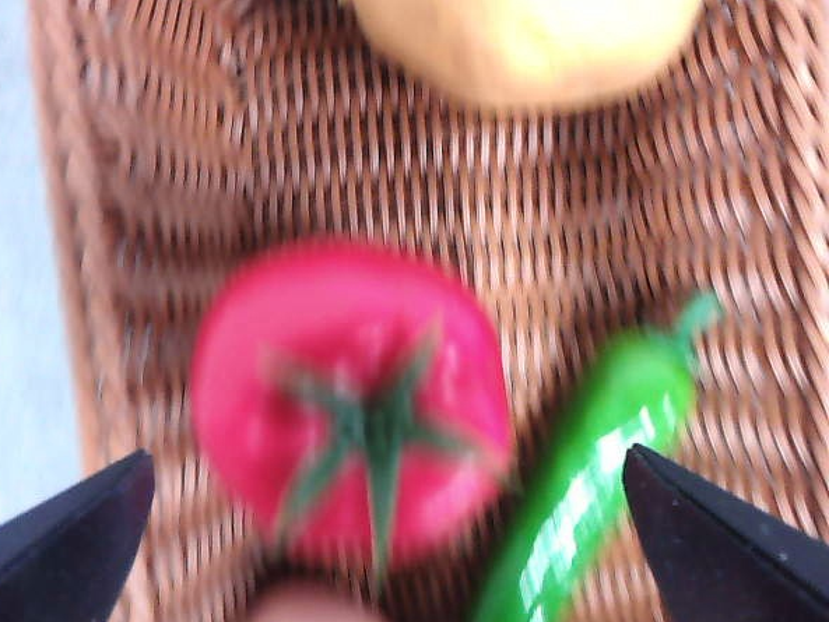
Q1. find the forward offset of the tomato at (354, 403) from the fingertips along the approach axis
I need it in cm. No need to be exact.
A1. 2 centimeters

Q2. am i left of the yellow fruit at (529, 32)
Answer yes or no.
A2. yes

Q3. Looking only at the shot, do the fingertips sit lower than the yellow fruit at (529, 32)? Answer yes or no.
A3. yes

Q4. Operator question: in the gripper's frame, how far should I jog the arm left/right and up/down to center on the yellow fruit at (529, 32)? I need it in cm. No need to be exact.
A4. 3 centimeters right, then 8 centimeters up

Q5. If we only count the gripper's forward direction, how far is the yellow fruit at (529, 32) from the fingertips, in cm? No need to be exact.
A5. 7 centimeters

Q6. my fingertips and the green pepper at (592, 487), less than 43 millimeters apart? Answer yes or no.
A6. no

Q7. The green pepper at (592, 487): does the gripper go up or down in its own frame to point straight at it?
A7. down

